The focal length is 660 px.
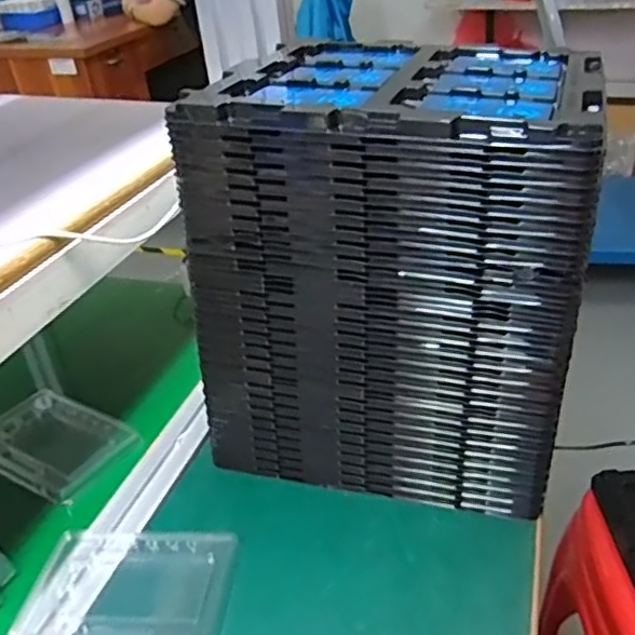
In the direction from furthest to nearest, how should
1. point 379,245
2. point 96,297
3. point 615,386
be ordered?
point 615,386
point 96,297
point 379,245

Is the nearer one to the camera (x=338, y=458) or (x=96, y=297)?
(x=338, y=458)

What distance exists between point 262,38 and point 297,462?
37.4 cm

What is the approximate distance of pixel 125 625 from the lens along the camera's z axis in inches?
18.51

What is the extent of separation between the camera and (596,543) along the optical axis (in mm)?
784

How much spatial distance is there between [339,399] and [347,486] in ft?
0.280

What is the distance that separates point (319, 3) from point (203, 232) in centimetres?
217.4

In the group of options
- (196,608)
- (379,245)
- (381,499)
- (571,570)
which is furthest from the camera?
(571,570)

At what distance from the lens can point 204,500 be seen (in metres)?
0.555

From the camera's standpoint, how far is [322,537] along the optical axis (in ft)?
1.696

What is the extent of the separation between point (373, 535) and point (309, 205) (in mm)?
256

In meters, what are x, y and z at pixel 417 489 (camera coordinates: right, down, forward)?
(0.082, 0.135, 0.528)

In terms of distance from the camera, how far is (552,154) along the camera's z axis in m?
0.355

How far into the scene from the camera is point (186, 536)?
0.518 metres

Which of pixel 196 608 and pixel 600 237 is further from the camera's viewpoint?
pixel 600 237

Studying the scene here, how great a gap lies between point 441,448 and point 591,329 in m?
1.437

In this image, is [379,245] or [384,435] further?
[384,435]

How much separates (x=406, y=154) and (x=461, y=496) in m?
0.275

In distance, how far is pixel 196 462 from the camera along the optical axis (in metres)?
0.590

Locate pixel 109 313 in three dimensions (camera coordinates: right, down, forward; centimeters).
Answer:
(-28.7, -0.9, 97.2)

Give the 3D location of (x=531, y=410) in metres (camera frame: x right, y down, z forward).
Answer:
(0.153, 0.065, 0.457)

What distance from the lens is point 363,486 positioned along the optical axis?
542 millimetres

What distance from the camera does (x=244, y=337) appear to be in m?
0.506
